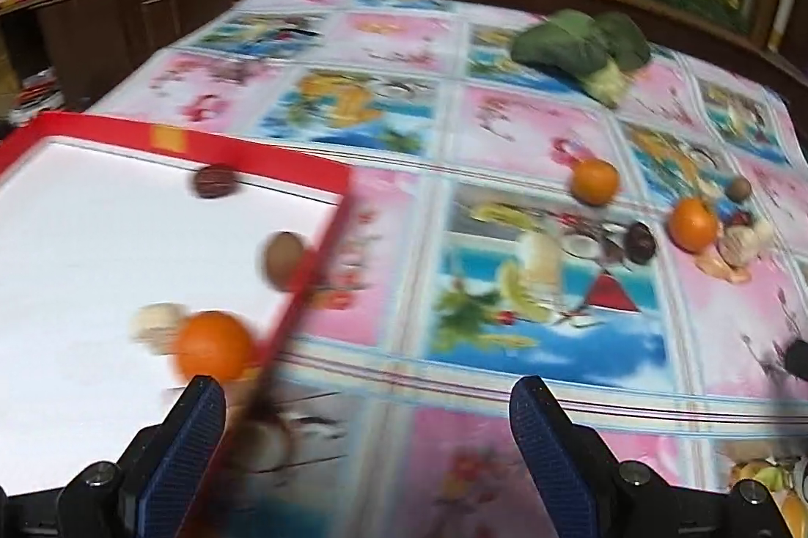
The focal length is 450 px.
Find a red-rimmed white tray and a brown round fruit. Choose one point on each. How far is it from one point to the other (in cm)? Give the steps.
Red-rimmed white tray: at (94, 128), depth ≈ 27.0 cm
Brown round fruit: at (285, 260), depth ≈ 19.7 cm
Gap across the image ≈ 18.4 cm
Depth gap = 27.0 - 19.7 = 7.3 cm
Total distance = √(gap across the image² + depth gap²) = √(18.4² + 7.3²) = 19.8 cm
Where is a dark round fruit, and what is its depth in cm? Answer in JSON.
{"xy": [213, 181], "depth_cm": 24.2}
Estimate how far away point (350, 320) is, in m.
0.203
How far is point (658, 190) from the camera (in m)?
0.279
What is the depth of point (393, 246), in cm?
23.6
